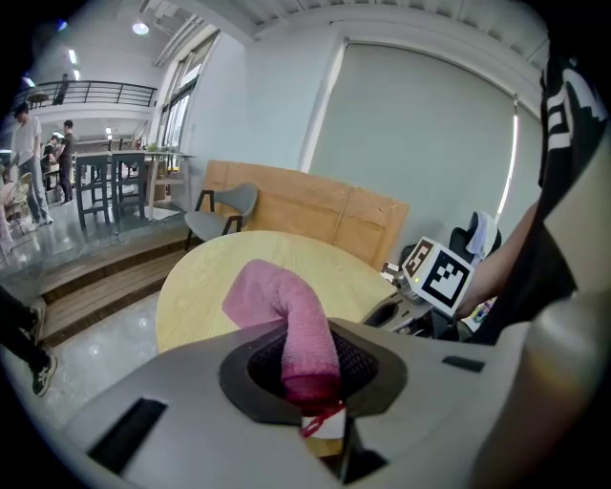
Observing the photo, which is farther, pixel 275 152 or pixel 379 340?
pixel 275 152

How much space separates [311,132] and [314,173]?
352 millimetres

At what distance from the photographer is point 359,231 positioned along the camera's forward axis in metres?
0.959

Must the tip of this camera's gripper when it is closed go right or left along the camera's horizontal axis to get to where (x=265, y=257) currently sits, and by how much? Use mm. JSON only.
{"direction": "left", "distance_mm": 119}

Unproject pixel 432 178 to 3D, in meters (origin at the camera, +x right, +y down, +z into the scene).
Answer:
(0.965, -0.513, 0.833)

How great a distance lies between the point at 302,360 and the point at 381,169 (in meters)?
1.263

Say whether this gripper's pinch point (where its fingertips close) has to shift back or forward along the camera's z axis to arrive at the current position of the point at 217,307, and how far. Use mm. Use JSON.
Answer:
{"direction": "forward", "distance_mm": 92}

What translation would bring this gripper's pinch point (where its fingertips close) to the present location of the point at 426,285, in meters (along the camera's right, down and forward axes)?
(0.122, -0.009, 0.017)

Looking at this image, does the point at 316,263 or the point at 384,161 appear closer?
the point at 316,263

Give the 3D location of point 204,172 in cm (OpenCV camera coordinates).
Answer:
(-132.6, -94.4, 151.9)

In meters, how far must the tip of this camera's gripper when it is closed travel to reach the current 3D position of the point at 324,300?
0.198

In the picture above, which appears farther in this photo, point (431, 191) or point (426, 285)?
point (431, 191)

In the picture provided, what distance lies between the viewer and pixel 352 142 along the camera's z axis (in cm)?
99.2

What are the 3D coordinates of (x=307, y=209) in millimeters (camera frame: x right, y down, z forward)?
(7, -266, 1063)

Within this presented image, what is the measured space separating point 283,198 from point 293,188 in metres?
0.118

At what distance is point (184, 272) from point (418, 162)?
1.431 metres

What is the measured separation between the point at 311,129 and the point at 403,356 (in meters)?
1.384

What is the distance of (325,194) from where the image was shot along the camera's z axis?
0.992m

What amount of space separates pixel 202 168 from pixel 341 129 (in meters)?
1.745

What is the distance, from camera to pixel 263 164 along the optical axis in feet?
3.839

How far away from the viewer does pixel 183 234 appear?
1271mm

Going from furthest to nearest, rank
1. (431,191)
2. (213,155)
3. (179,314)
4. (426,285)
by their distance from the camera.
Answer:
(213,155)
(431,191)
(179,314)
(426,285)

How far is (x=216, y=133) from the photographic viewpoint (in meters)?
1.309

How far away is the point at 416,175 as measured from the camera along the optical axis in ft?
2.888

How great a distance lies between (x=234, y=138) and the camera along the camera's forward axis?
1227 millimetres

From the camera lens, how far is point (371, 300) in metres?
0.333

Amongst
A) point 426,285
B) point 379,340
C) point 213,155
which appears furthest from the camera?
point 213,155
